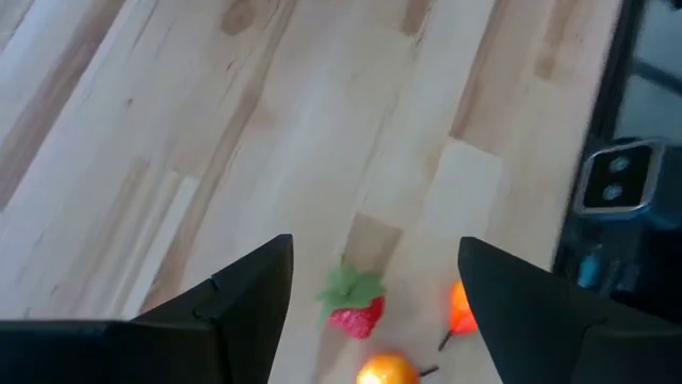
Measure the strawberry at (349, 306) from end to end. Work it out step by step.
Physical span ~ 3.4 cm
Edges: (338, 328), (367, 272)
Span in the image = sqrt((367 - 338)**2 + (328 - 272)**2) = 63 px
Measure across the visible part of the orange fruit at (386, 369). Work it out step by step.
Physical span ~ 3.1 cm
Edges: (361, 369), (416, 369)
Span in the image = 416 - 361 = 55 px
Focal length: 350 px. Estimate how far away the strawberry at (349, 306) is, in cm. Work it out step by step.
Distance = focal length * physical span / span in the image = 350 * 3.4 / 63 = 18.9 cm
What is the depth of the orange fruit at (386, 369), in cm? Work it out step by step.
Distance = focal length * physical span / span in the image = 350 * 3.1 / 55 = 19.7 cm
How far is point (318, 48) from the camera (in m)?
0.224
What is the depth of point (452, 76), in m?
0.236
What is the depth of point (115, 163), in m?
0.197
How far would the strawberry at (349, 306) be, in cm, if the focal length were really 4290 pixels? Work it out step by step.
Distance = focal length * physical span / span in the image = 4290 * 3.4 / 63 = 231.5 cm
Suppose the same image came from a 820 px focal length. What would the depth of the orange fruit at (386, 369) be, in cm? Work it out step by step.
Distance = focal length * physical span / span in the image = 820 * 3.1 / 55 = 46.2 cm
